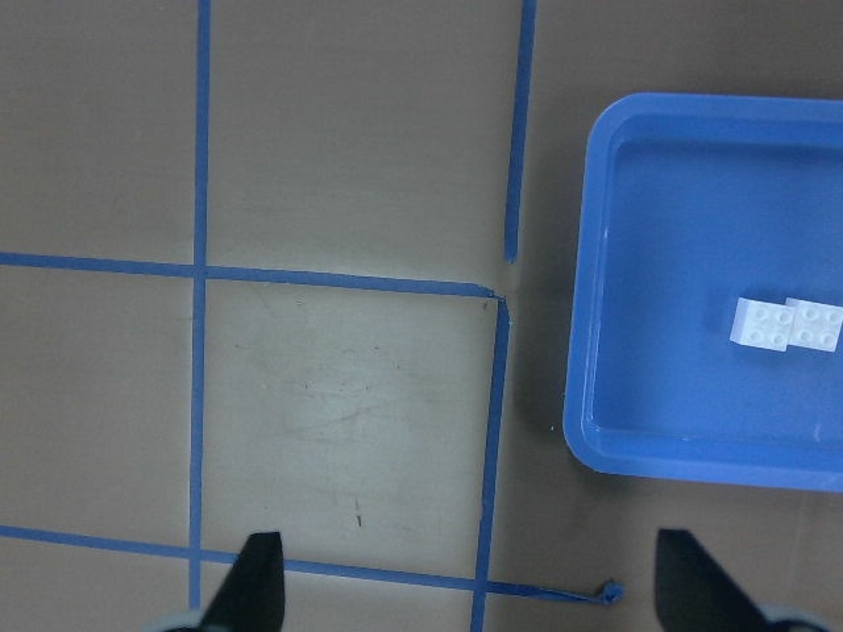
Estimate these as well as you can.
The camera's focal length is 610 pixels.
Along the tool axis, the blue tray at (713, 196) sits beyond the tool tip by 29.5 cm.
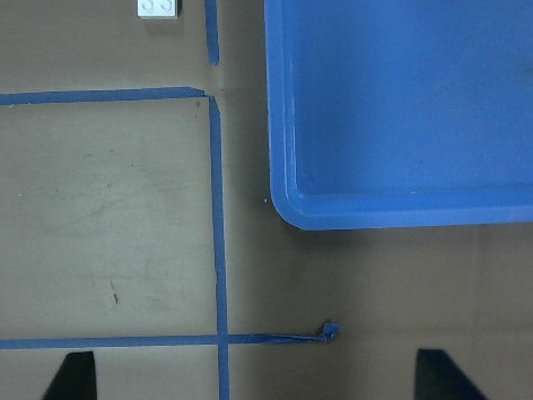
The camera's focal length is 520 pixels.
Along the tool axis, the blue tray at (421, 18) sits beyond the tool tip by 31.6 cm.
